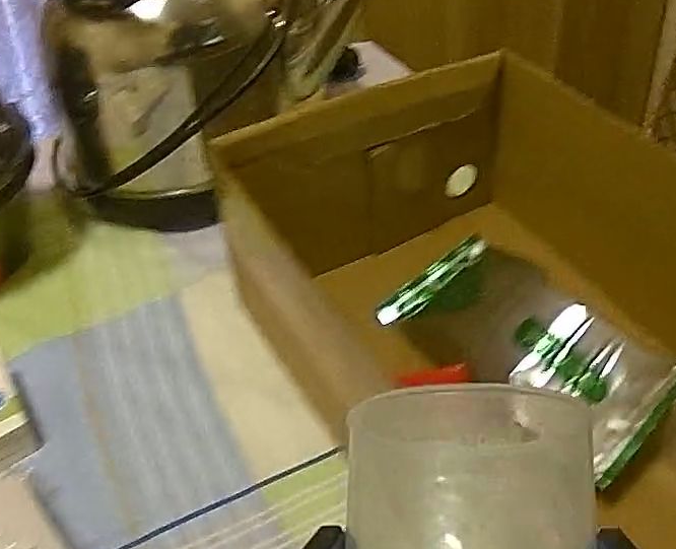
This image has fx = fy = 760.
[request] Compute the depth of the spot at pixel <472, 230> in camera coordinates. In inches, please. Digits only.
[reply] 21.6
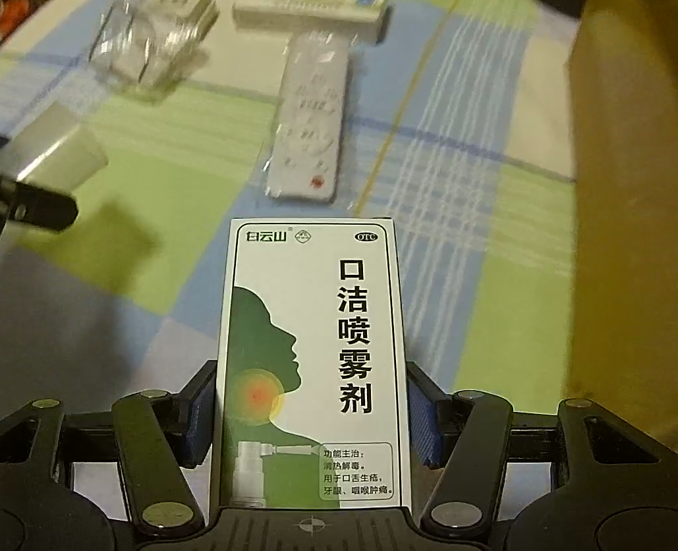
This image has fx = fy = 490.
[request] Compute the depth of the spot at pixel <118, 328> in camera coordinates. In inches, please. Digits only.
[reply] 9.4
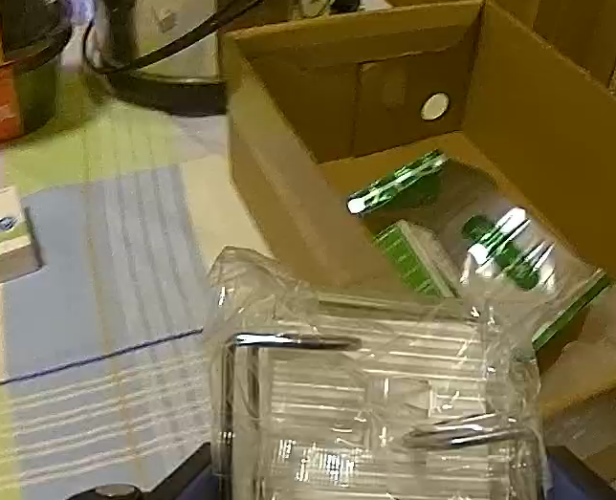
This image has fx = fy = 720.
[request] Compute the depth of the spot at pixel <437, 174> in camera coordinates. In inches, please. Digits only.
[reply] 20.0
